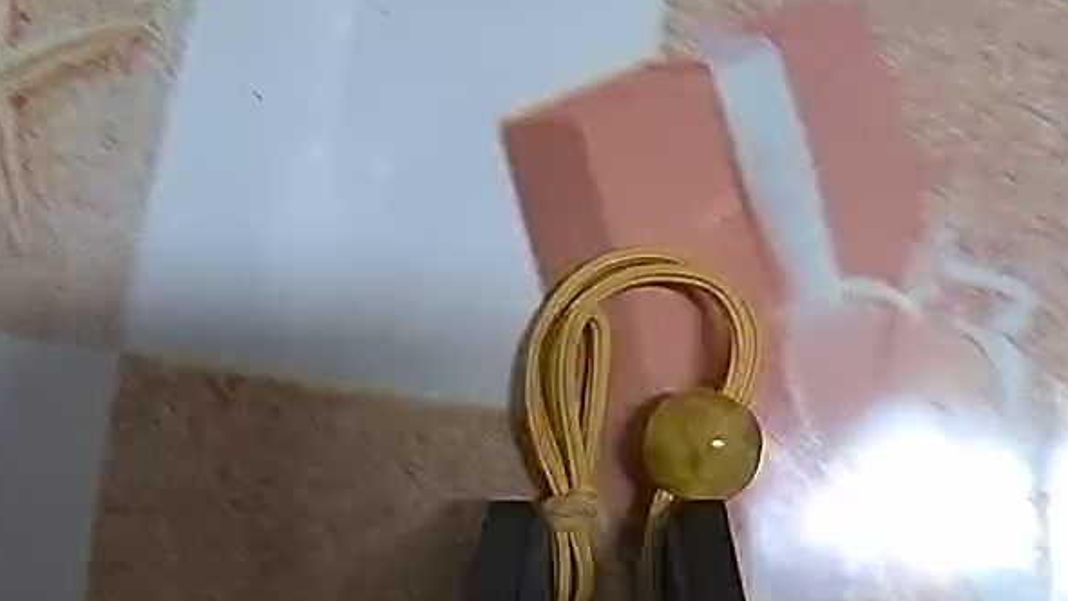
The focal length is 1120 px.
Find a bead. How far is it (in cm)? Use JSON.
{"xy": [703, 437], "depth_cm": 12.8}
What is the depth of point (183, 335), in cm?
13.3
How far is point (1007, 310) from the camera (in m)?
0.138
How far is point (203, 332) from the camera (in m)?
0.133
